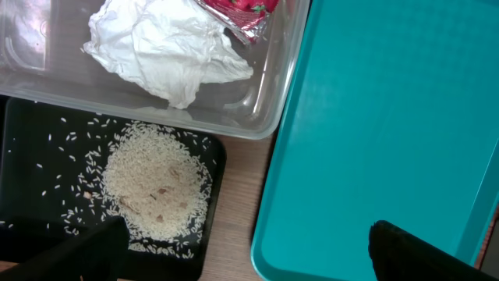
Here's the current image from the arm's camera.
fingertip-to-shallow black rectangular tray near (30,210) lateral offset:
Left: 27 centimetres.
the red wrapper vertical misalignment, end effector frame:
Up: 7 centimetres.
